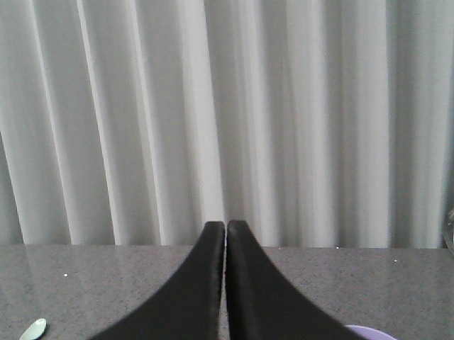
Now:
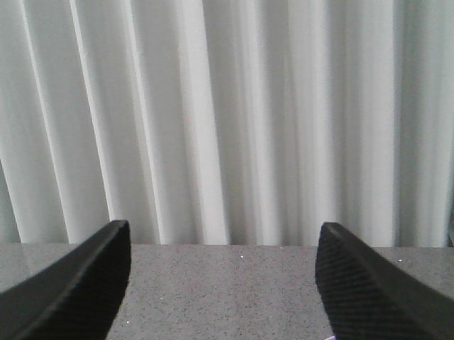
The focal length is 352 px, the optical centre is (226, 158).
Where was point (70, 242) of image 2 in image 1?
[73, 243]
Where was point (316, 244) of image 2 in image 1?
[314, 245]
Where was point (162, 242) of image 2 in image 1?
[162, 243]
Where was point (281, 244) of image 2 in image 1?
[281, 245]
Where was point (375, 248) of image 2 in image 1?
[371, 249]
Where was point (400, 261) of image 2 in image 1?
[395, 261]
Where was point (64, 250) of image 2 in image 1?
[66, 251]
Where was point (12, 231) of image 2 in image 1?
[15, 232]
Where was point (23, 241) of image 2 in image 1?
[25, 242]
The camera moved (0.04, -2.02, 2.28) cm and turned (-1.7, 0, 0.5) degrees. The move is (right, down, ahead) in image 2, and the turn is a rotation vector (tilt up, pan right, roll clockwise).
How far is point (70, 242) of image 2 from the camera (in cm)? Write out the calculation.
Match in image 1: (73, 243)
Lens distortion: small
Without the rotation = (73, 243) rotated by (1.7, 0, -0.5) degrees = (75, 233)
Shift in y = 233 − 242 = -9 px, too small to triangulate
Depth by eye ≈ 92.9 cm
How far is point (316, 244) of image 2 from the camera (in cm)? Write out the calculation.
Match in image 1: (314, 245)
Lens distortion: small
Without the rotation = (314, 245) rotated by (1.7, 0, -0.5) degrees = (314, 233)
Shift in y = 233 − 244 = -11 px
Pixels from centre = 233 − 158 = 75 px
Depth = (focal length × move down − pixels from centre × move ahead) ÷ shift = (352 × (-2.02) − 75 × 2.28) ÷ (-11) = (-711.04 − 171) ÷ (-11) = -882.04 ÷ (-11) = 80.2 cm
